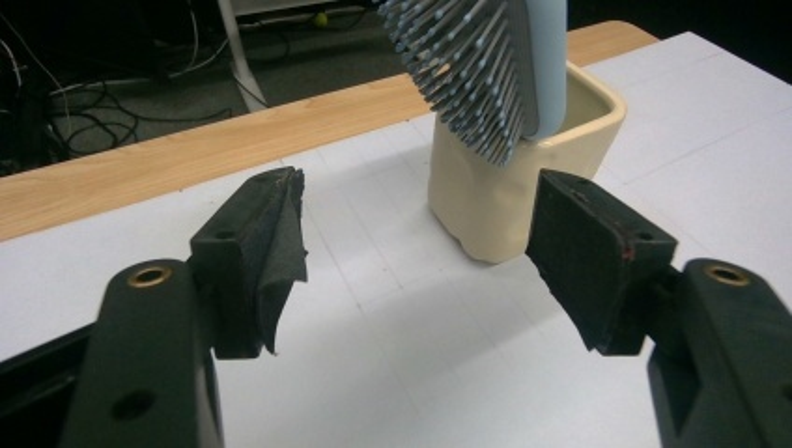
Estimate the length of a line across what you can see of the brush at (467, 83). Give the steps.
Real size ≈ 5.6 cm
Endpoints: (415, 83), (565, 83)
Size in pixels = 565 − 415 = 150 px
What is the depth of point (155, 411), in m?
0.049
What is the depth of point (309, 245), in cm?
28.0
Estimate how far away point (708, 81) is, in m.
0.433
